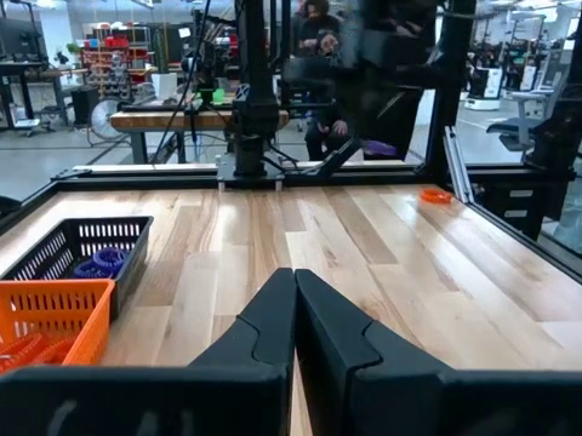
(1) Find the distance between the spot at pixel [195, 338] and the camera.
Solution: around 35.1 cm
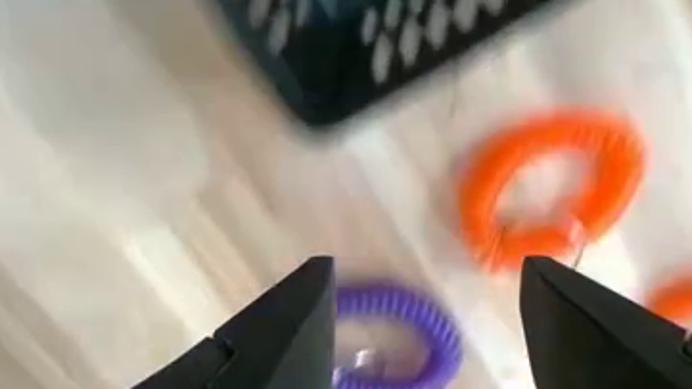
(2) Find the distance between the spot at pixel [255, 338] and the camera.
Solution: around 7.5 cm
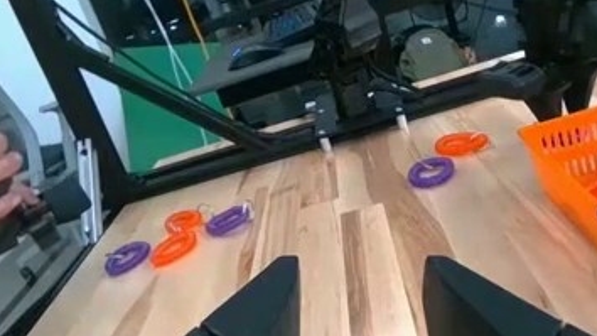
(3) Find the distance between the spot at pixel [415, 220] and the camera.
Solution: around 48.4 cm
